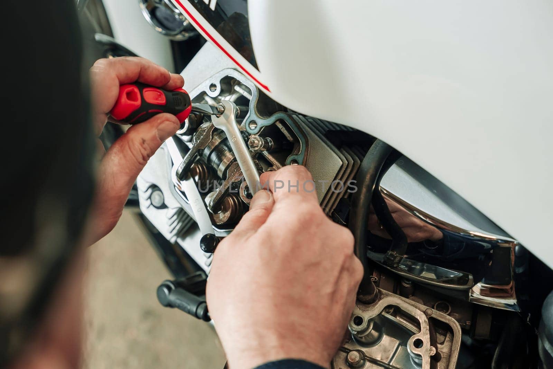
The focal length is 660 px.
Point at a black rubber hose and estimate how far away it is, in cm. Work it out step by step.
Pixel: (365, 197)
Edge pixels: (365, 278), (376, 140)
Apparent size = √((376 − 365)² + (278 − 140)²) = 138 px
Physical size ≈ 10.6 cm
Depth = focal length × physical size ÷ apparent size = 660 × 10.6 ÷ 138 = 50.7 cm
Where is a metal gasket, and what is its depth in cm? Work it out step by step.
Pixel: (253, 112)
Edge pixels: (208, 78), (306, 148)
Apparent size = √((306 − 208)² + (148 − 78)²) = 120 px
Physical size ≈ 10.3 cm
Depth = focal length × physical size ÷ apparent size = 660 × 10.3 ÷ 120 = 56.7 cm
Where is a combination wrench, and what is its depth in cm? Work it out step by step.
Pixel: (237, 143)
Edge pixels: (221, 102), (256, 191)
Apparent size = √((256 − 221)² + (191 − 102)²) = 96 px
Physical size ≈ 7.8 cm
Depth = focal length × physical size ÷ apparent size = 660 × 7.8 ÷ 96 = 53.6 cm
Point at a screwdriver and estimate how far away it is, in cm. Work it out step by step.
Pixel: (155, 104)
Edge pixels: (116, 103), (222, 112)
Apparent size = √((222 − 116)² + (112 − 103)²) = 106 px
Physical size ≈ 8.2 cm
Depth = focal length × physical size ÷ apparent size = 660 × 8.2 ÷ 106 = 51.1 cm
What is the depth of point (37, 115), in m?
0.285
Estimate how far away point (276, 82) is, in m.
0.506
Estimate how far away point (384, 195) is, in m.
0.506
